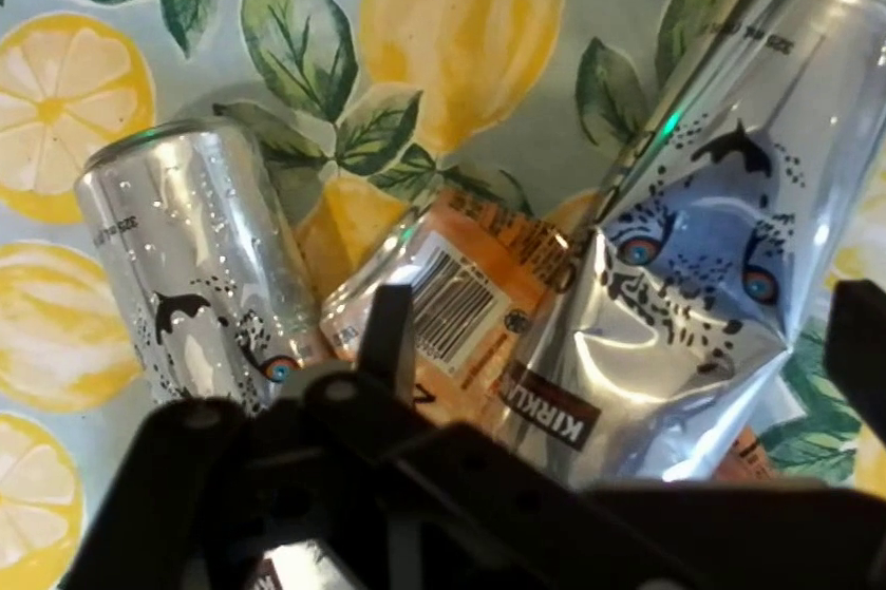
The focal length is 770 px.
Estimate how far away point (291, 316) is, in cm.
23.1
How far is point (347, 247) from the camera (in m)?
0.269
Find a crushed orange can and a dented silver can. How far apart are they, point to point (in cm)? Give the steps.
Crushed orange can: at (465, 306), depth ≈ 22.4 cm
Dented silver can: at (709, 220), depth ≈ 18.6 cm
Offset across the image ≈ 6.5 cm
Depth offset = 22.4 - 18.6 = 3.8 cm
Total distance = √(offset across the image² + depth offset²) = √(6.5² + 3.8²) = 7.5 cm
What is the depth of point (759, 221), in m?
0.185
